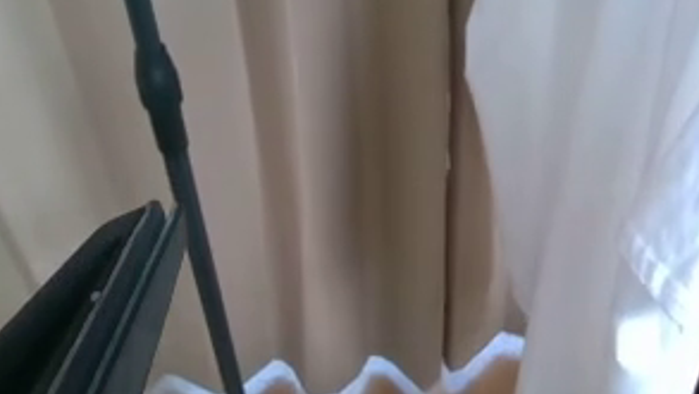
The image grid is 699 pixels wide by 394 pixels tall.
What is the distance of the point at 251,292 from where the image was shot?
4.133 ft

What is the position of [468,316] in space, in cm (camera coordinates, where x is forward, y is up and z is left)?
(129.9, -20.4, -20.6)

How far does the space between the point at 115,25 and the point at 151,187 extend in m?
0.242

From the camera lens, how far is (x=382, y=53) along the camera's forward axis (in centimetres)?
99.7

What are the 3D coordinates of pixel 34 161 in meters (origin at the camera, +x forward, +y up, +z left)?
(1.047, 0.044, 0.406)

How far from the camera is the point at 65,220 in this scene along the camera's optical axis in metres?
1.116

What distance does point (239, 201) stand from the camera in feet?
3.722

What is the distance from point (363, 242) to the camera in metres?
1.211

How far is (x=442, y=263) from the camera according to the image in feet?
3.965

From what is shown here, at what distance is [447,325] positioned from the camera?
52.14 inches

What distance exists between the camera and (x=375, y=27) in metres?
0.979

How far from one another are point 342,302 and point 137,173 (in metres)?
0.390

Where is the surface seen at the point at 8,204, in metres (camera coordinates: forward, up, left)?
(1.069, -0.012, 0.451)

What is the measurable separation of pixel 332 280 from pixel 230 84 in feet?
1.211

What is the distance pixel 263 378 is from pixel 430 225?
1.571 feet

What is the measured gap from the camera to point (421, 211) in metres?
1.128
